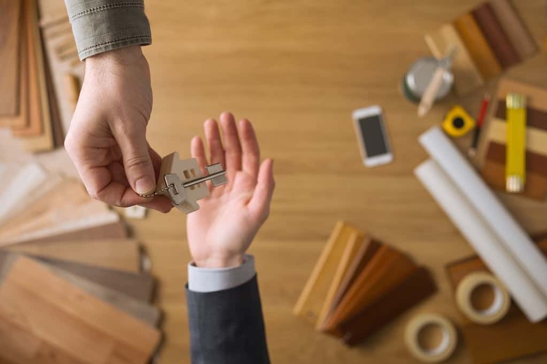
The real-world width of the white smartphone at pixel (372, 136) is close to 6 centimeters.
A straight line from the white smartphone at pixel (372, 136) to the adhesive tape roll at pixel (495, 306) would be 40 centimeters long.
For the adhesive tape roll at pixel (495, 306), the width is 11 centimeters.
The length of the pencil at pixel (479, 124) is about 13 centimeters.
